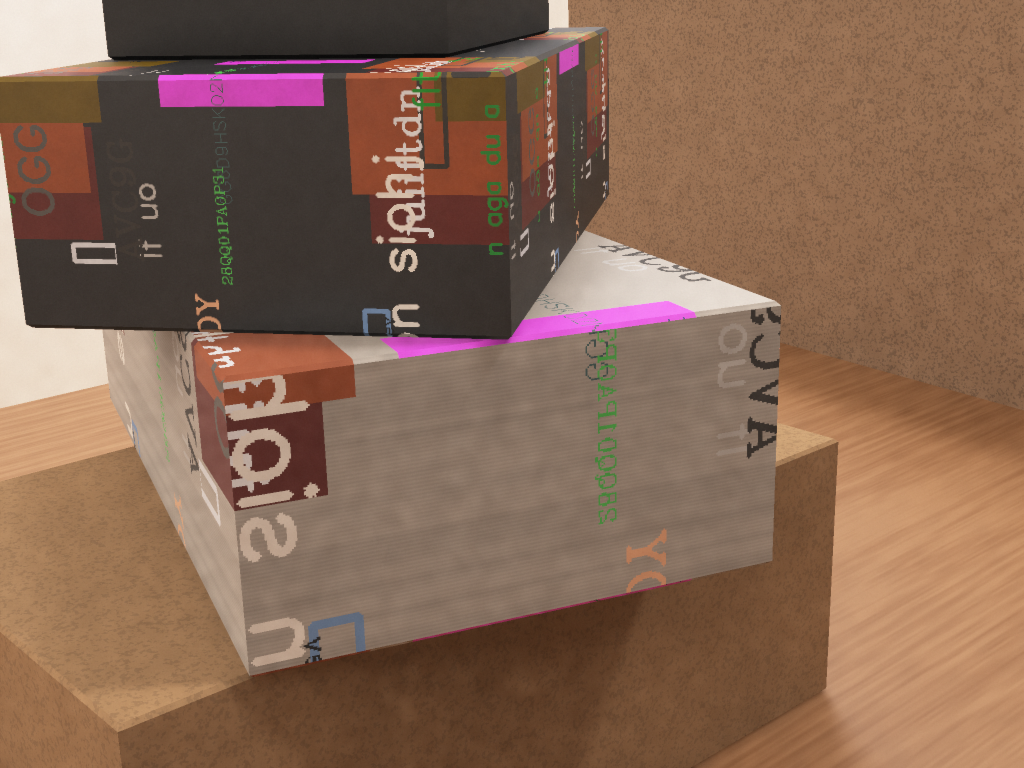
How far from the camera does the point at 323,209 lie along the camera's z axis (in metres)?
0.223

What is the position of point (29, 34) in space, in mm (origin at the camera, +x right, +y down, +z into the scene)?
(-932, -675, 2633)

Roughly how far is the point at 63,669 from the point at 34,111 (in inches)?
3.68

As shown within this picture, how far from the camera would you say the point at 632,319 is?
0.773 ft

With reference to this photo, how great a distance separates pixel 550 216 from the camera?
26.0cm

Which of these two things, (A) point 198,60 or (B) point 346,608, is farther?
(A) point 198,60

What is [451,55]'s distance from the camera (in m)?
0.248

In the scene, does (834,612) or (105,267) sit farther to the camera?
(834,612)

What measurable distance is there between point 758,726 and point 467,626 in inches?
4.81

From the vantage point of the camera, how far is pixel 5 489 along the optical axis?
1.014 feet

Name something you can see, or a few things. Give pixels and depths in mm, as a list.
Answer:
- box (463, 459): 228 mm

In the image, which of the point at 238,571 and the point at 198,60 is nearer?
the point at 238,571

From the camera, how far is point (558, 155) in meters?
0.268

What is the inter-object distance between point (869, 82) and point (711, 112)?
0.327ft

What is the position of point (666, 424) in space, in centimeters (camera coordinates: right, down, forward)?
(2.8, 0.7, 24.3)

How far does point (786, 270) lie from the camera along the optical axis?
0.650 m

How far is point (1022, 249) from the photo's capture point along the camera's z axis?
54.2 centimetres

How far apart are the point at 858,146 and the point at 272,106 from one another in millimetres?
430
